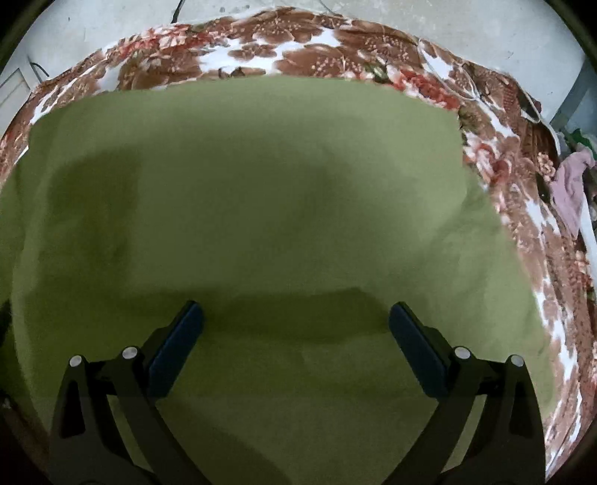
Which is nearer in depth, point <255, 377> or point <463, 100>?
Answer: Point <255, 377>
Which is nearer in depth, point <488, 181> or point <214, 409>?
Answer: Point <214, 409>
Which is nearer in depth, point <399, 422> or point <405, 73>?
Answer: Point <399, 422>
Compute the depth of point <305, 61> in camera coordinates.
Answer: Around 300 millimeters
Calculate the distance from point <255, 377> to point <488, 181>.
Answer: Around 387 millimeters
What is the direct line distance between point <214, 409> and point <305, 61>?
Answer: Around 453 millimeters
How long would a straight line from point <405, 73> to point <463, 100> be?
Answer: Around 155 millimeters
